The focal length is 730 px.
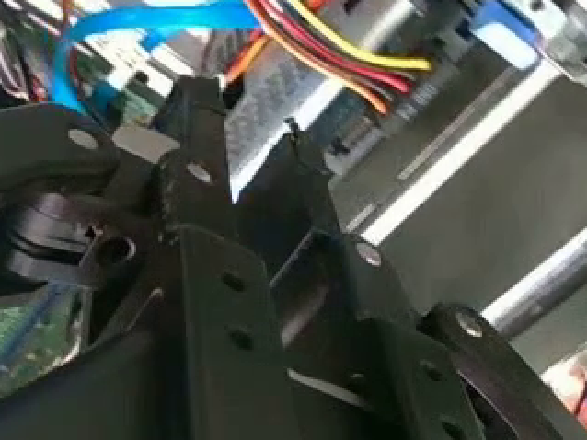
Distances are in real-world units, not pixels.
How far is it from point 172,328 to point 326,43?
12.1 cm

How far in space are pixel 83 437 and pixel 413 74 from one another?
0.462 feet

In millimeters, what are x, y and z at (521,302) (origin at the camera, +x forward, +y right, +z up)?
(222, 65, -24)

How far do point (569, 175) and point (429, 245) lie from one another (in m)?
0.065

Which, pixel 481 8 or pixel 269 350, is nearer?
pixel 269 350

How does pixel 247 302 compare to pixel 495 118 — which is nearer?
pixel 247 302

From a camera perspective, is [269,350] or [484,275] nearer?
[269,350]

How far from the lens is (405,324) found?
0.112 metres

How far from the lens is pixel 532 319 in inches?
8.65

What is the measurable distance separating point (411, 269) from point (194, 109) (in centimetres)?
18.1

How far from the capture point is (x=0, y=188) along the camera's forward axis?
3.54 inches

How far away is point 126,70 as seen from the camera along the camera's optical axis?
28.2 centimetres

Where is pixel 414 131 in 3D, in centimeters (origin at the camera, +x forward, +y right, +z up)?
(20.4, 3.2, 2.4)

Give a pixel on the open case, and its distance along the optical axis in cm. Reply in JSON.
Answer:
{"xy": [241, 126], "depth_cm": 24.2}

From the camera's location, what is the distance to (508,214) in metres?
0.271

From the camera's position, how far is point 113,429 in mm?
71

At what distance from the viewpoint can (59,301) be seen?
37.4 cm

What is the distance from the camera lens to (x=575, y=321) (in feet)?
0.721
